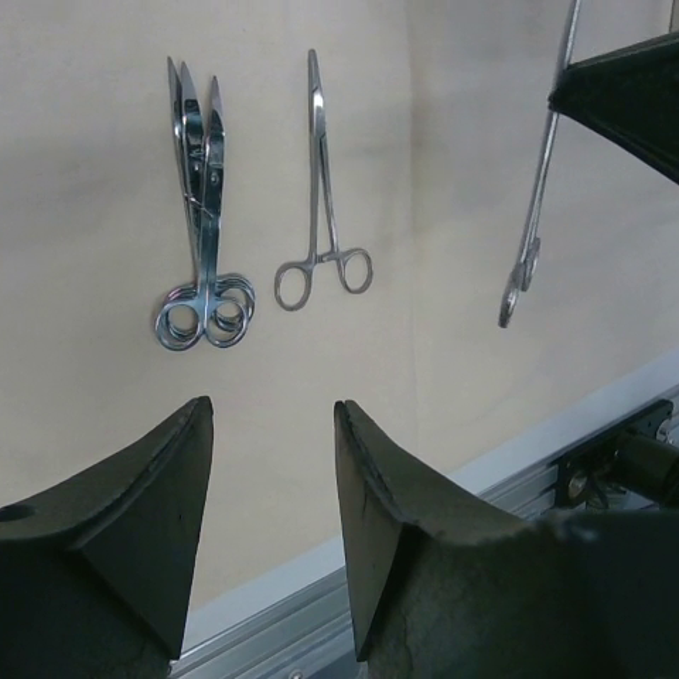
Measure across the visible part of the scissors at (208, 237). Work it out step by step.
True size ≈ 12.9 cm
Opposite edges: (204, 335), (215, 78)
Apparent size = √((215 - 204)² + (335 - 78)²) = 257 px
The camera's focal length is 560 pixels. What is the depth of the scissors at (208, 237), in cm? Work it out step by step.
Depth = focal length × true size / apparent size = 560 × 12.9 / 257 = 28.1 cm
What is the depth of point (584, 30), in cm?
39.6
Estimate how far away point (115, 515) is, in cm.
7.3
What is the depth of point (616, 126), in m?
0.190
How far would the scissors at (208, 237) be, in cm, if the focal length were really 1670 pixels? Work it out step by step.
Depth = focal length × true size / apparent size = 1670 × 12.9 / 257 = 83.8 cm
